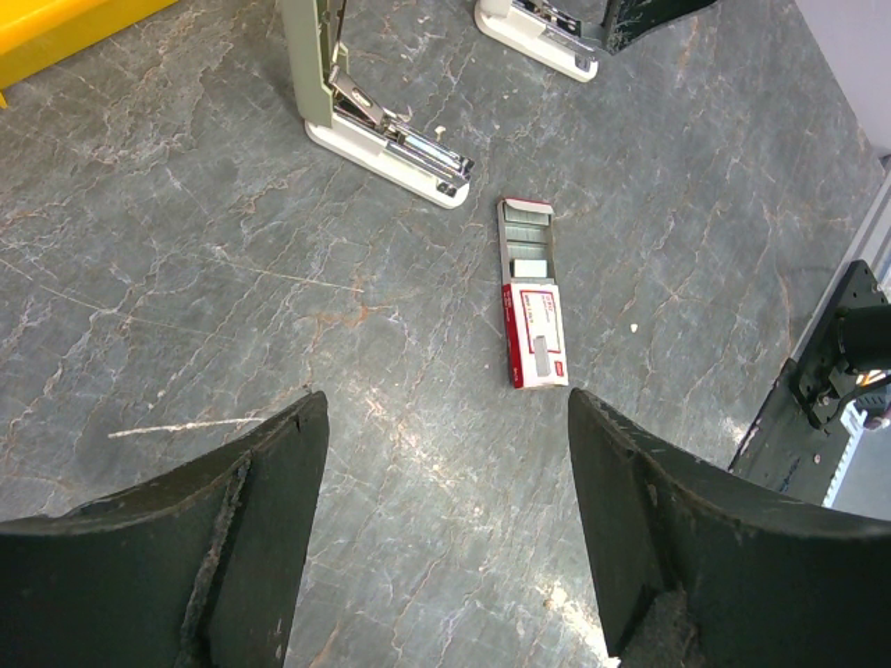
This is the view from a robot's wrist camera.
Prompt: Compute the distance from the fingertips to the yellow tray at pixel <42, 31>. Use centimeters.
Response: 21.9

